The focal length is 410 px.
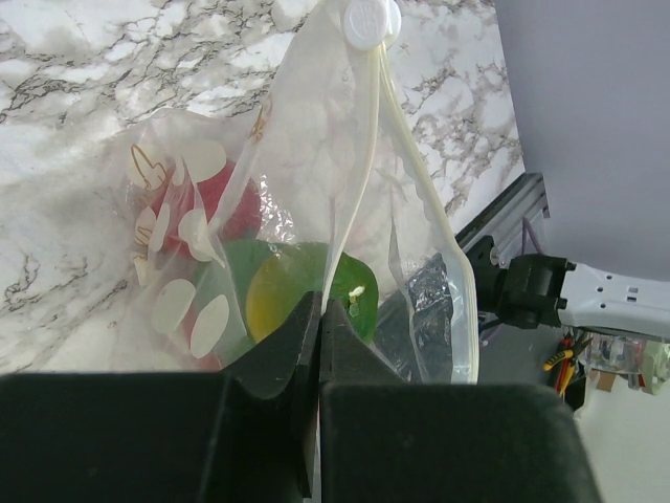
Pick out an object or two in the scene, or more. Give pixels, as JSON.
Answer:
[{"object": "white slider", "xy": [369, 21]}, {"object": "zipper", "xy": [427, 187]}]

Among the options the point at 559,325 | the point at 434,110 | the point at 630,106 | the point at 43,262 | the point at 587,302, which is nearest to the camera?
the point at 43,262

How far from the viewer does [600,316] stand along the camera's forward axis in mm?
441

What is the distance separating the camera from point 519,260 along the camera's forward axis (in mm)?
515

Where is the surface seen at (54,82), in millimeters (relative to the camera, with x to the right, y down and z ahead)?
(-182, -112, 261)

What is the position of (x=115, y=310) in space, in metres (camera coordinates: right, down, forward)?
(-0.160, 0.039, 0.293)

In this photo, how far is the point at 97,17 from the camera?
275 millimetres

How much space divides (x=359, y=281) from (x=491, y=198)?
19.76 inches

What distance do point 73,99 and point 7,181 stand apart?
68 mm

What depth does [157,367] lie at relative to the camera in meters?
0.30

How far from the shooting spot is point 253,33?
35.3 cm

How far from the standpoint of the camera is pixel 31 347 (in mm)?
262

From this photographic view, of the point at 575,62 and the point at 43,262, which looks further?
the point at 575,62

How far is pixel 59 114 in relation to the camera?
0.865 feet

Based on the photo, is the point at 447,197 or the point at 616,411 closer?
the point at 447,197

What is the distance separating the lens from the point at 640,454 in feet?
3.26

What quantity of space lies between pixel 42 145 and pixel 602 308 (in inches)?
20.56

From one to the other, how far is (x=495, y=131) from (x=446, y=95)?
0.14 meters
